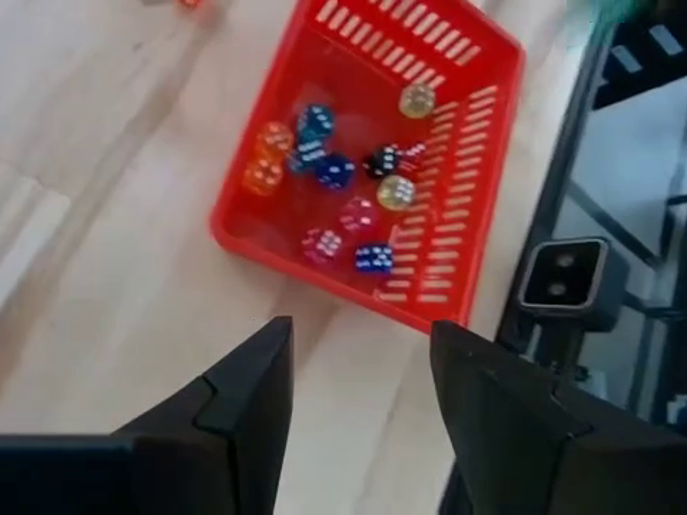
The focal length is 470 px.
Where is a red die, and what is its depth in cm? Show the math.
Pixel: (358, 219)
Endpoints: (346, 228), (372, 202)
Span in pixels = sqrt((372 - 346)^2 + (228 - 202)^2) = 37 px
True span ≈ 1.8 cm
Distance from the camera = focal length * true span / span in pixels = 470 * 1.8 / 37 = 22.9 cm
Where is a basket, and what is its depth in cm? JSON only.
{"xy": [364, 47], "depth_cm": 24.4}
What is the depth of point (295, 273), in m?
0.162
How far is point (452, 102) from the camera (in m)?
0.255
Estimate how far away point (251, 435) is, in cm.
6.8
